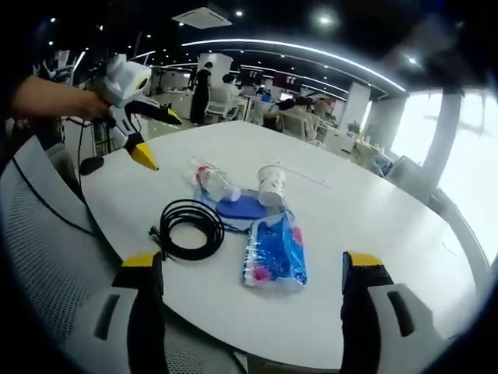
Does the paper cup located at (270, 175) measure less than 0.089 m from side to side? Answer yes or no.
yes

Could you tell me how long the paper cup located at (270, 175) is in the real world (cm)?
9.9 cm

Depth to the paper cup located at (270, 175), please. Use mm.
377 mm

